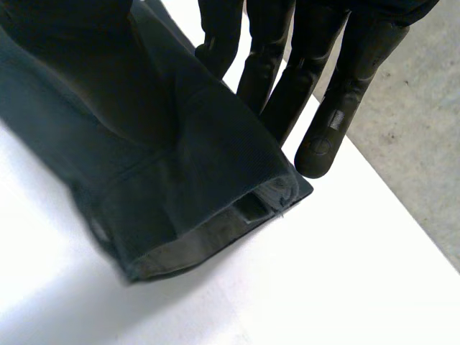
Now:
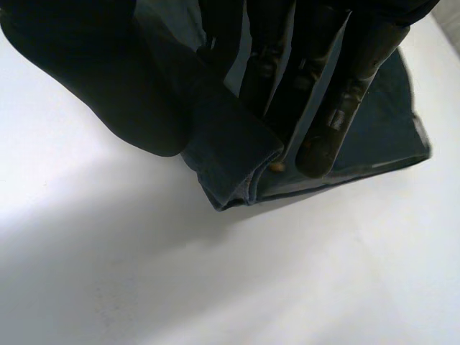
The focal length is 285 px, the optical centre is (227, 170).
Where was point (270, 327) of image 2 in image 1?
out of view
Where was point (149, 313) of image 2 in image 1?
out of view
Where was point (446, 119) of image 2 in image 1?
[326, 175]
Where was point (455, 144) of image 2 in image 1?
[336, 198]
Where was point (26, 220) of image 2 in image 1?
out of view
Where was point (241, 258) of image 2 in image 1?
out of view
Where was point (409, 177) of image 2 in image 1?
[294, 245]
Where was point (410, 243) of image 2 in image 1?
[302, 319]
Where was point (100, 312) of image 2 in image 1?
out of view
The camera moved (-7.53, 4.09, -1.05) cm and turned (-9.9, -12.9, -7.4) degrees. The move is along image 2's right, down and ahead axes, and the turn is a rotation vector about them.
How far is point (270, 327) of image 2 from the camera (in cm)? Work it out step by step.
In image 1: out of view, so can't triangulate
Depth: about 21.2 cm
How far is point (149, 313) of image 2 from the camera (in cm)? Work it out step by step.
In image 1: out of view, so can't triangulate
Depth: about 18.1 cm
